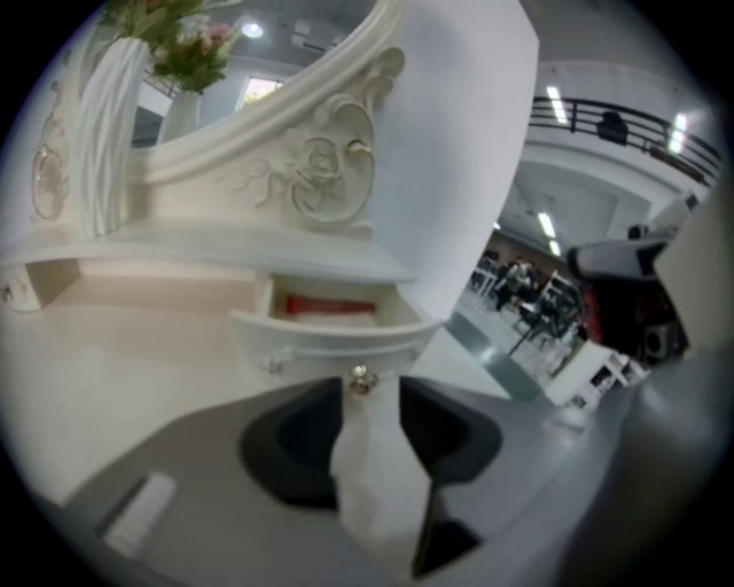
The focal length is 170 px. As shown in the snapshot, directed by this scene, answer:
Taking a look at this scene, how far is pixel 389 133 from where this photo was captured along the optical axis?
0.764 feet

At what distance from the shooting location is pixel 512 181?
16.20 inches

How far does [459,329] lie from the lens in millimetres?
2236

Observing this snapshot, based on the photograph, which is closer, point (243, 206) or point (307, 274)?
point (307, 274)

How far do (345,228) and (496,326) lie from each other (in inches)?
137.76

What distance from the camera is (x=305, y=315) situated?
7.30 inches

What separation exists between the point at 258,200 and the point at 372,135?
18.2 centimetres

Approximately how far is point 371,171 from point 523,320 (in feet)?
14.73

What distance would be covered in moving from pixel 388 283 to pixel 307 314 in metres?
0.10

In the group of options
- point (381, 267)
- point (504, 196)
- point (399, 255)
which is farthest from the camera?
point (504, 196)

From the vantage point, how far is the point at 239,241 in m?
0.14

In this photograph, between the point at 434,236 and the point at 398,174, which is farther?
the point at 434,236

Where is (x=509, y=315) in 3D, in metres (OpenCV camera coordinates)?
(3.379, 0.523, 3.434)

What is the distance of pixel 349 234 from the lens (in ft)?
0.89

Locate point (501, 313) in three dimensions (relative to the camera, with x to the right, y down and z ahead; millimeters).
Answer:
(3082, 453, 3396)

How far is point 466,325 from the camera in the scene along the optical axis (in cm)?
238.4

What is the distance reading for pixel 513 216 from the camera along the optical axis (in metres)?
3.32

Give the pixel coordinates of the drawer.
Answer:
(333, 339)
